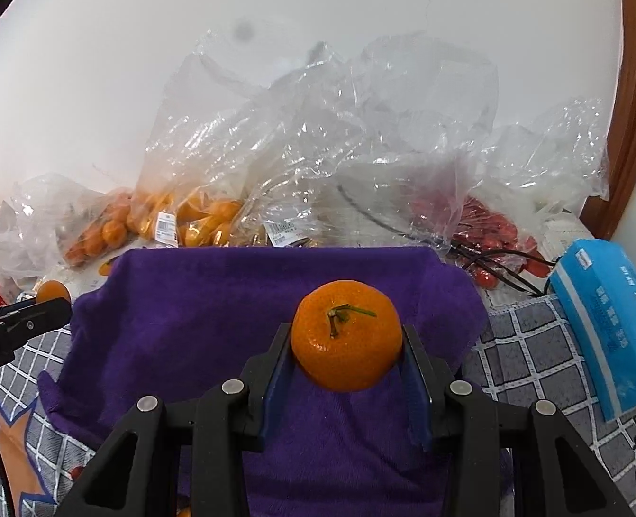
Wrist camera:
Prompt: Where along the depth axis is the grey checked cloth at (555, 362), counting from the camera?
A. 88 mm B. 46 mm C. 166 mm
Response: C. 166 mm

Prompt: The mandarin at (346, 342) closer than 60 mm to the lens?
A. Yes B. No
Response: B. No

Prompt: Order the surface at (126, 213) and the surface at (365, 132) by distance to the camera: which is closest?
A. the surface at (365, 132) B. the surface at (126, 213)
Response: A. the surface at (365, 132)

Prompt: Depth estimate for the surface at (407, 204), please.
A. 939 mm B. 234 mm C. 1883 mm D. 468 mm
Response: B. 234 mm

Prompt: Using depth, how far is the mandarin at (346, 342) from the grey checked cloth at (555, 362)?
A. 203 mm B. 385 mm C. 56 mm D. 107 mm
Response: A. 203 mm

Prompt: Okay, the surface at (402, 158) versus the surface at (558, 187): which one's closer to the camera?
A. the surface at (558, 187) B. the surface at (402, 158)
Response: B. the surface at (402, 158)

